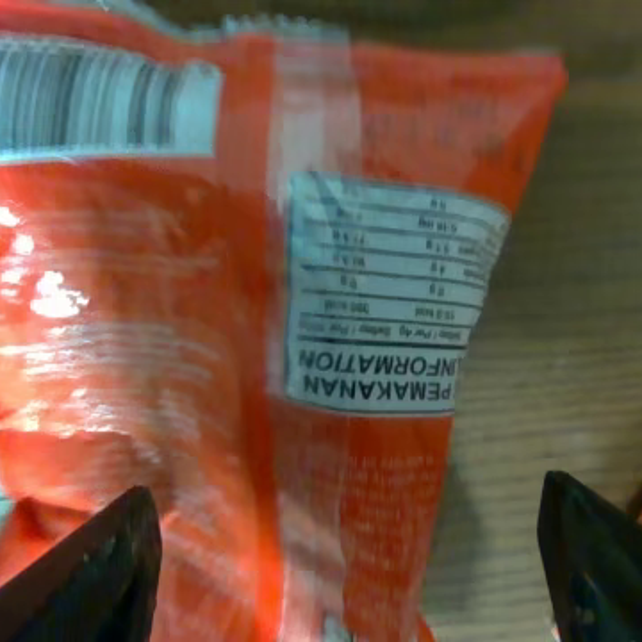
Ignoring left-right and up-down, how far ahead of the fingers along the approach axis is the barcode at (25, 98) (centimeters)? 2 centimeters
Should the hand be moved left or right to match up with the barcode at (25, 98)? left
